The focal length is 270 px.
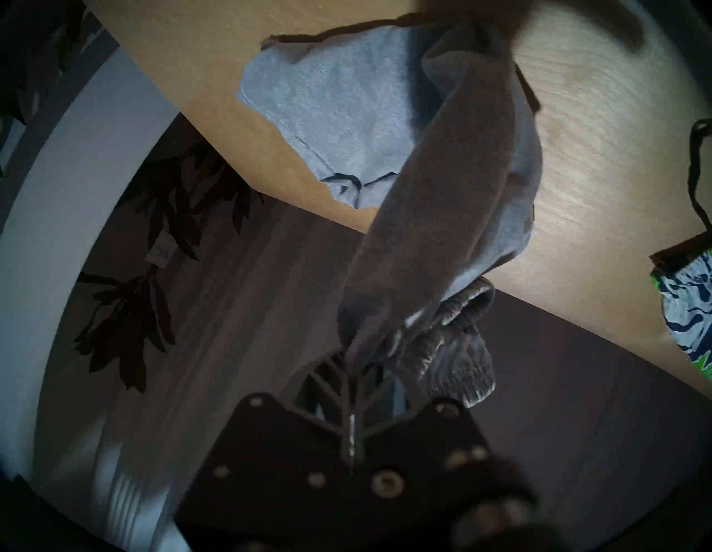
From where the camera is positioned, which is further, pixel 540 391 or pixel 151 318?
pixel 151 318

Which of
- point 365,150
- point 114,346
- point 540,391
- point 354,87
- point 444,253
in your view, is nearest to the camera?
point 444,253

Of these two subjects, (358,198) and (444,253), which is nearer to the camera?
(444,253)

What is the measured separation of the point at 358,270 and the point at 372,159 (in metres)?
0.166

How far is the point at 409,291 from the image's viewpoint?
0.099 m

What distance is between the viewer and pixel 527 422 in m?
0.769

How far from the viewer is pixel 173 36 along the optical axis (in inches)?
8.34

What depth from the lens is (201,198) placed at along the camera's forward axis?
0.981 meters

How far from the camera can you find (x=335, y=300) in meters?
0.996

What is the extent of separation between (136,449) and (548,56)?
1.721 meters

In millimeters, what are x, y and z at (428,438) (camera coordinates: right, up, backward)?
(18, -40, -61)

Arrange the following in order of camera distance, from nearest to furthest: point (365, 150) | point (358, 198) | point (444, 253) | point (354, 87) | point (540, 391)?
1. point (444, 253)
2. point (354, 87)
3. point (365, 150)
4. point (358, 198)
5. point (540, 391)

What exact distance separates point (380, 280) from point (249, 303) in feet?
3.513

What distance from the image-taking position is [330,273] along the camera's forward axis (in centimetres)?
102.8

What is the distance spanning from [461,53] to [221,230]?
1.296 meters

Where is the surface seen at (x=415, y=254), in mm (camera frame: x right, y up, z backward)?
(24, 7, -100)

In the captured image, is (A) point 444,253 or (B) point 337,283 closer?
(A) point 444,253

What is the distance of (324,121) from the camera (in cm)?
21.8

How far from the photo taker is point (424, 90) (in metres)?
0.157

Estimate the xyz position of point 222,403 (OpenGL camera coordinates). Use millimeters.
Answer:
(-507, -503, -997)

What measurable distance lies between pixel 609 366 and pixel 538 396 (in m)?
0.275

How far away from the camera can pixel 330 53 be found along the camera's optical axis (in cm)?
16.1

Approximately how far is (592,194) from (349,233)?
0.910m
